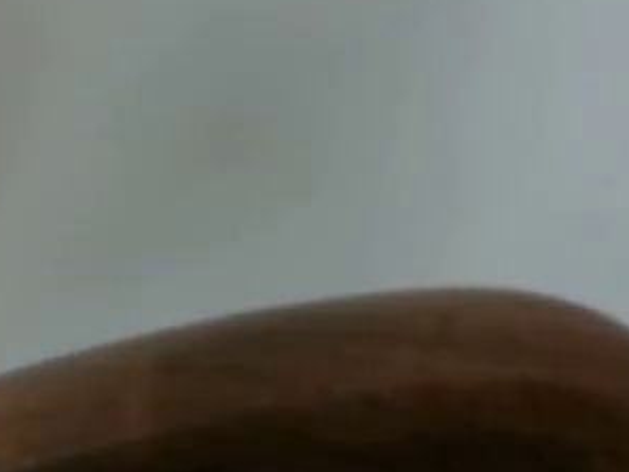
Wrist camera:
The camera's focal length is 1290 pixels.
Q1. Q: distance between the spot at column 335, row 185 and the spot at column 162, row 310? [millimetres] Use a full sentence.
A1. The spot at column 162, row 310 lies at a distance from the spot at column 335, row 185 of about 67mm.

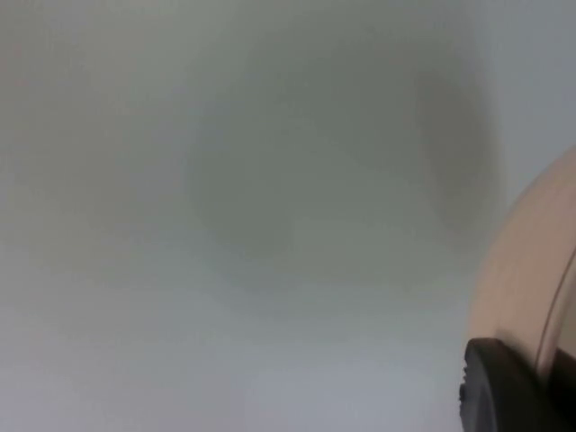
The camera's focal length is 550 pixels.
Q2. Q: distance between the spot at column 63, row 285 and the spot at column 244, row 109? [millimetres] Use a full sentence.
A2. The spot at column 244, row 109 lies at a distance from the spot at column 63, row 285 of about 103mm.

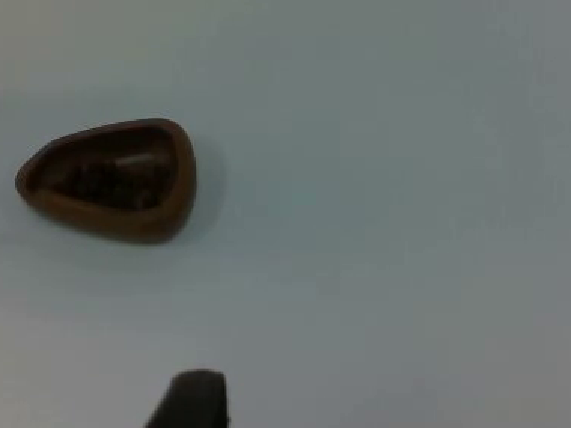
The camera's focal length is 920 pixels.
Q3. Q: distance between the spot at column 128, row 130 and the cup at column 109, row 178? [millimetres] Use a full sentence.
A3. The cup at column 109, row 178 lies at a distance from the spot at column 128, row 130 of about 29mm.

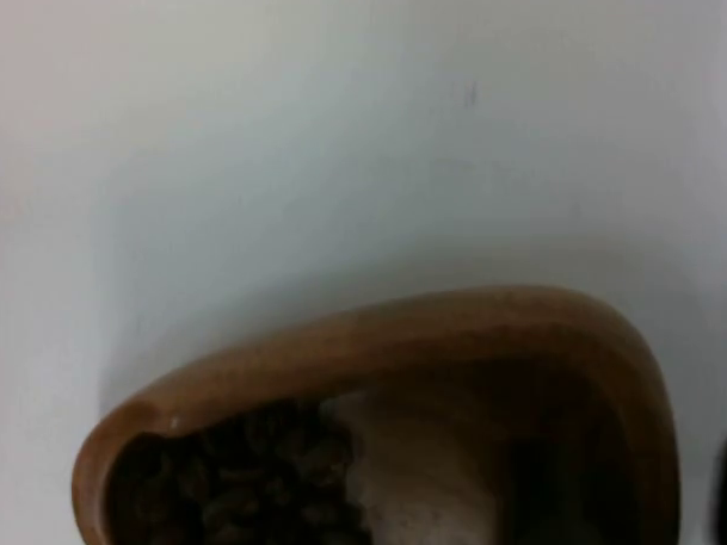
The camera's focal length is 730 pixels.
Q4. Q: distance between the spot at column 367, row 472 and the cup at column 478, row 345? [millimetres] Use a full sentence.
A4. The cup at column 478, row 345 lies at a distance from the spot at column 367, row 472 of about 32mm.

